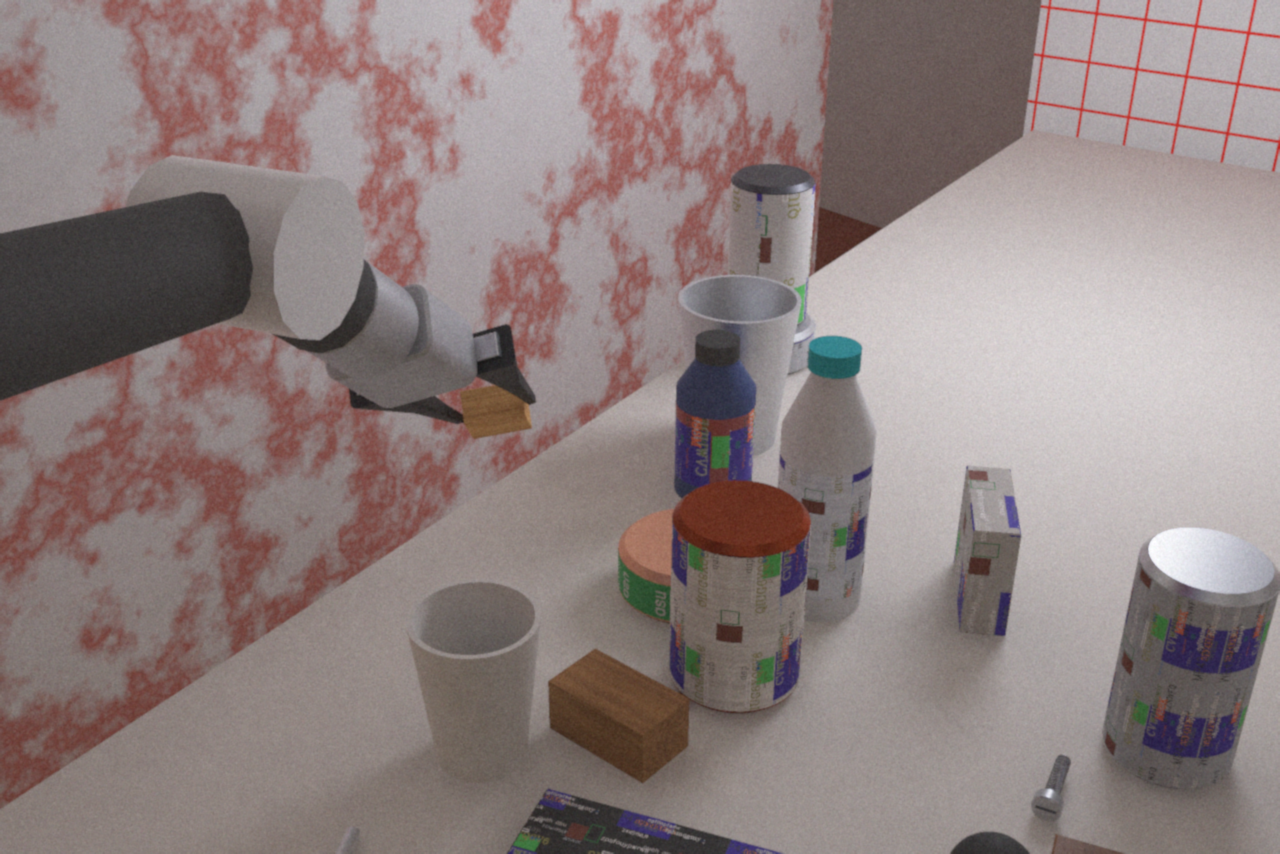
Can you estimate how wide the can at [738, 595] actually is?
7.2 centimeters
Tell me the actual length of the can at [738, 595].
12.7 centimeters
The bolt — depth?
69.5 centimeters
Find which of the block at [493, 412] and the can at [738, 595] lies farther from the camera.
the block
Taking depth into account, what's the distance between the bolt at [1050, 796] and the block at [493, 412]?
39.2 centimeters
